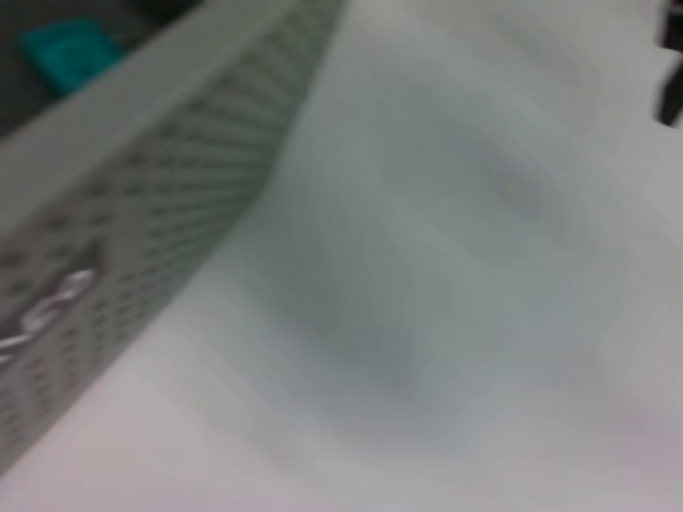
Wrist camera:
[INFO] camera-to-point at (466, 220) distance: 322 mm
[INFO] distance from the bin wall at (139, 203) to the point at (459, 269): 194 mm
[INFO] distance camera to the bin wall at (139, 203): 141 mm
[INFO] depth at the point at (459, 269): 306 mm
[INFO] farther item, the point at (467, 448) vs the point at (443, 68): The point at (443, 68)
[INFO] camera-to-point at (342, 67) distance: 342 mm
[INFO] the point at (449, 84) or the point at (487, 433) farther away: The point at (449, 84)
